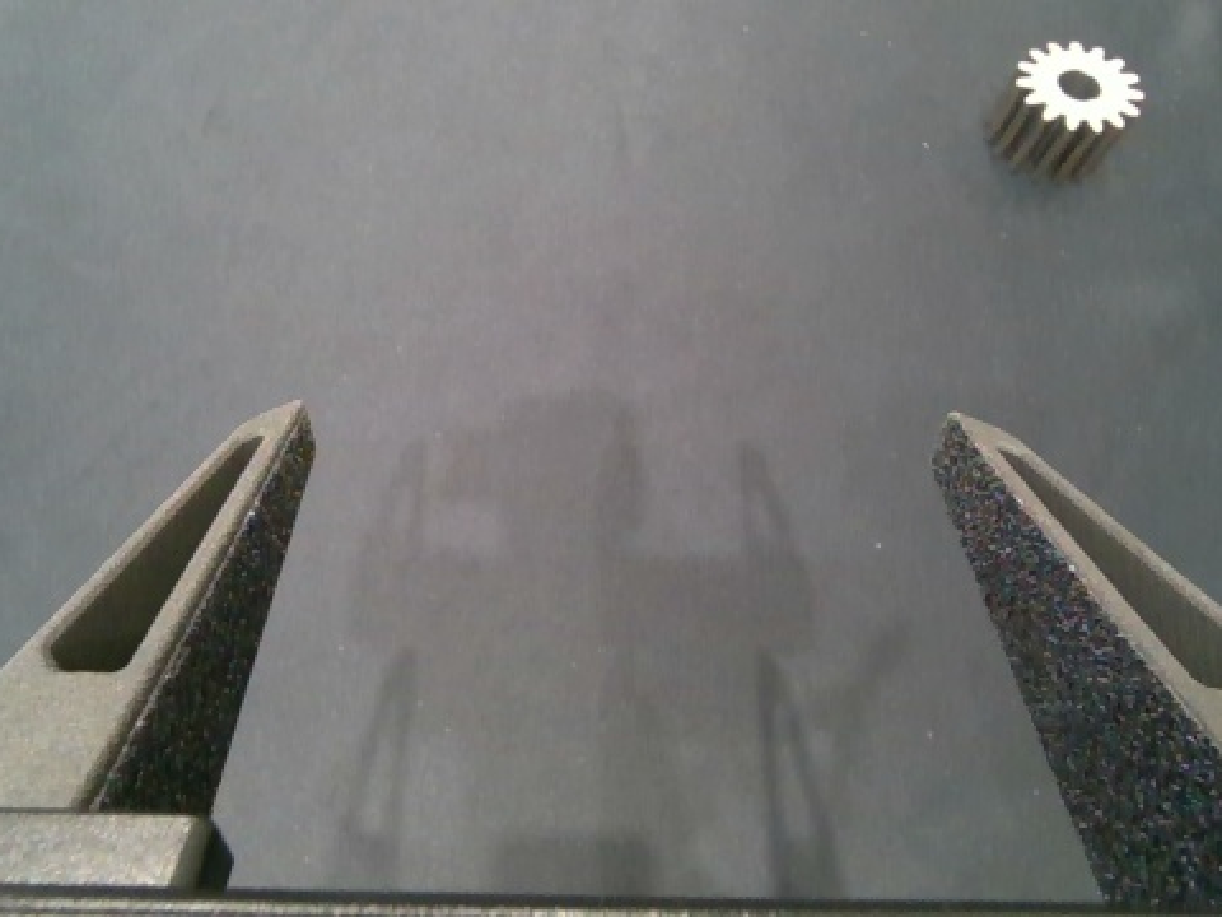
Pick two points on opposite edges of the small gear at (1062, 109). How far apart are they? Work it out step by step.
Real size ≈ 3.9 cm
Opposite edges: (1022, 77), (1110, 147)
Apparent size = √((1110 − 1022)² + (147 − 77)²) = 112 px
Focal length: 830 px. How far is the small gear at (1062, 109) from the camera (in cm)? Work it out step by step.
Distance = focal length × real size ÷ apparent size = 830 × 3.9 ÷ 112 = 28.9 cm
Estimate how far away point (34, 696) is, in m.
0.072
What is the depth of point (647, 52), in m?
0.330
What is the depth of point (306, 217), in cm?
29.6
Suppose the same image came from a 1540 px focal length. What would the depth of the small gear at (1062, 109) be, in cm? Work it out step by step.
Distance = focal length × real size ÷ apparent size = 1540 × 3.9 ÷ 112 = 53.6 cm
